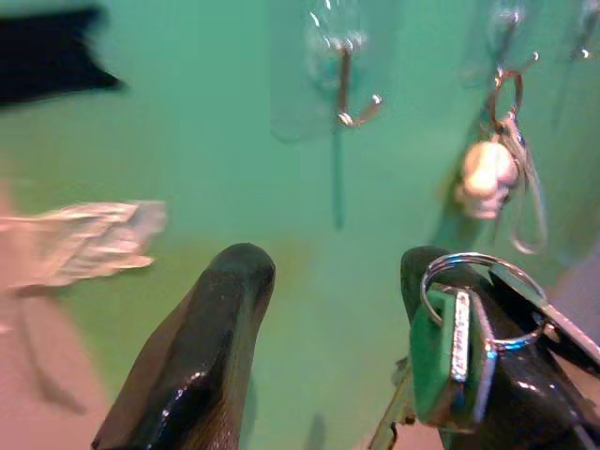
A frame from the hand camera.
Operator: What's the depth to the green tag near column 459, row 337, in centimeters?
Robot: about 6.3 centimeters
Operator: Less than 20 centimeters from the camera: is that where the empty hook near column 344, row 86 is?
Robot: yes
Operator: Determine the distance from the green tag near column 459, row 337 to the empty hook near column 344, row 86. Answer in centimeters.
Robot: about 9.3 centimeters
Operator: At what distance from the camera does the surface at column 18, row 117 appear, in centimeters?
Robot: about 8.0 centimeters
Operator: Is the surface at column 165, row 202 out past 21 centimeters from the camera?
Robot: no
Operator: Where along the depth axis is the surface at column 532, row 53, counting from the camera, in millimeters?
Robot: about 186 millimeters
